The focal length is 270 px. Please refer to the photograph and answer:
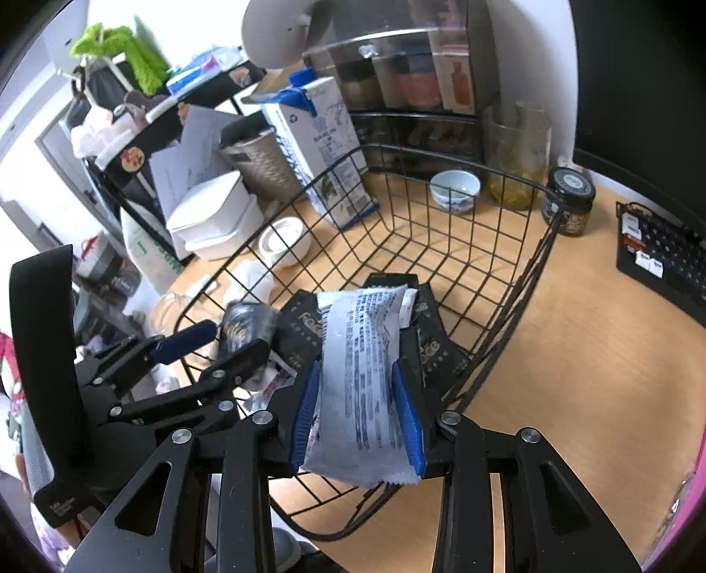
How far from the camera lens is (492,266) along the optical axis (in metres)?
0.271

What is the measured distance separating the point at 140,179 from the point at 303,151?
33.1 cm

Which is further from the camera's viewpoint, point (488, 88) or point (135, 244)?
point (135, 244)

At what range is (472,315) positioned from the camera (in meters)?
0.251

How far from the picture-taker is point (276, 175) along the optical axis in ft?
1.283

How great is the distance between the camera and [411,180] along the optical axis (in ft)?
1.280

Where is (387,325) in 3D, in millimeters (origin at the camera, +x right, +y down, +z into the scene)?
(18, 14, 134)

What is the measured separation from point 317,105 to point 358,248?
0.184 m

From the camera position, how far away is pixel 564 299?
0.222m

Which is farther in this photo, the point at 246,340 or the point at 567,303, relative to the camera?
the point at 567,303

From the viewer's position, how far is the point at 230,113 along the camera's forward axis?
407 millimetres

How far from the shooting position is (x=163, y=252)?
45.4 cm

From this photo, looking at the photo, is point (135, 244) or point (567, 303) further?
point (135, 244)

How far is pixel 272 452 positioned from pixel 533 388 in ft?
0.751

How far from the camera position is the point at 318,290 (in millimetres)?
331

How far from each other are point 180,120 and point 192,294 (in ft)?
1.043

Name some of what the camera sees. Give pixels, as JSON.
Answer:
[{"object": "wire basket", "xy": [521, 282]}]

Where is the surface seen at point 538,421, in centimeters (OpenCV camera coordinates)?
(16.2, 10.7, 17.7)
